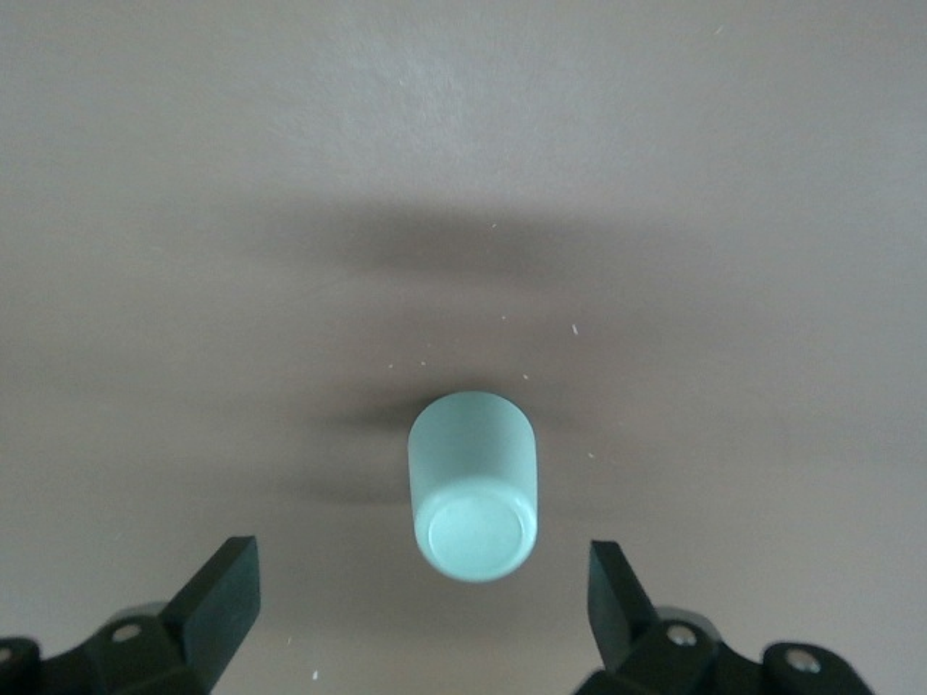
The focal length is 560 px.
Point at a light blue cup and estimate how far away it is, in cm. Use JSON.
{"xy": [471, 440], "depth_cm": 27.9}
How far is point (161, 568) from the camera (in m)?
0.35
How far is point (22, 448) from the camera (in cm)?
32.7
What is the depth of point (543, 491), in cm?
34.4
